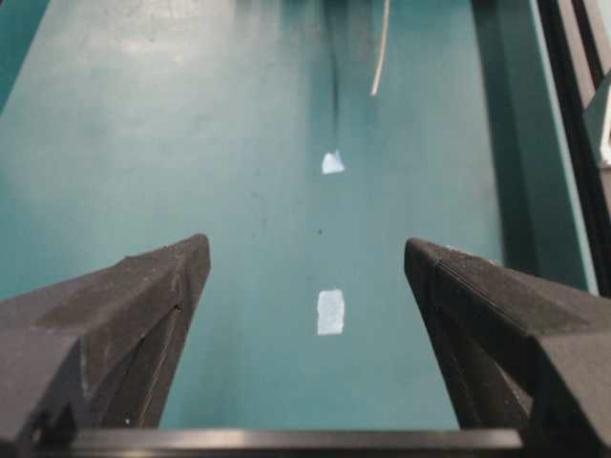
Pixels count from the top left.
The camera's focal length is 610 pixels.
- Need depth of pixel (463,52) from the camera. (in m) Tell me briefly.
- The camera sees pixel (463,52) at a depth of 0.312 m.
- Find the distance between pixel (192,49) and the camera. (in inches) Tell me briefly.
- Measured from the camera, pixel (192,49) is 12.1 in away.
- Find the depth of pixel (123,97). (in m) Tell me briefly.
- In camera coordinates, pixel (123,97) has a depth of 0.288 m.
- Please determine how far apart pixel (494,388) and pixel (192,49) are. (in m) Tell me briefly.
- The 3D distance between pixel (494,388) and pixel (192,49) comes to 0.237 m.
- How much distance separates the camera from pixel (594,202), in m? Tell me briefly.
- Pixel (594,202) has a depth from the camera of 0.231 m.
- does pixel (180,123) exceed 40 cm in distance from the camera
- nope
